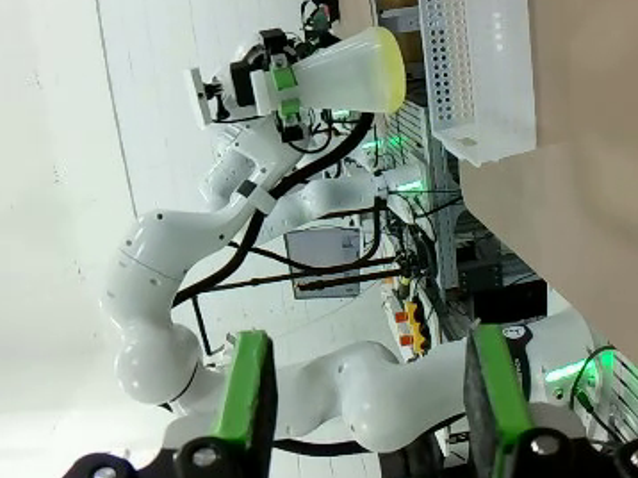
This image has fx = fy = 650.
> Camera-to-spot at pixel (113, 111) range? Answer in centimetres. Number only.
431.3
> If you measured from the camera, how much farther would the spot at pixel (11, 140) be than the spot at pixel (252, 361)? Answer in centimetres. Number only.
414.9
> how much deeper in the frame is the spot at pixel (47, 273) than the spot at pixel (355, 52)
Answer in centimetres. Number only.
392.1
> Tell me if the spot at pixel (237, 81) is beyond 200 centimetres from the camera.
no
